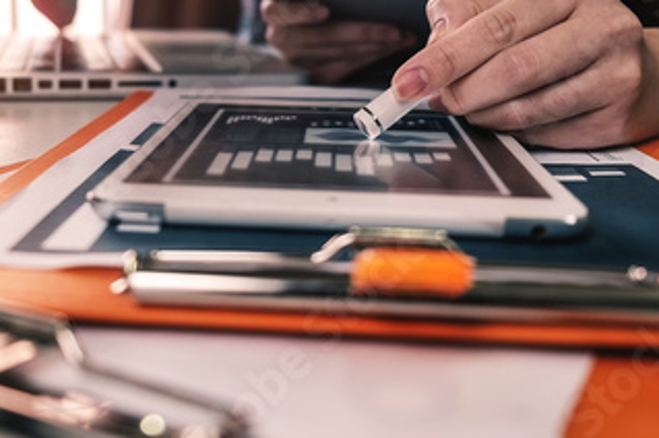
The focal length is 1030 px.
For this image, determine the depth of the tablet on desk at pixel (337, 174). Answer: It's roughly 16.5 inches from the lens.
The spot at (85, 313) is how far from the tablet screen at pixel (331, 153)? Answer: About 6.7 inches, straight-line.
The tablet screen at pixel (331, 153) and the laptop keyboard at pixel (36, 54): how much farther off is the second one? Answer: I'd say 13.3 inches.
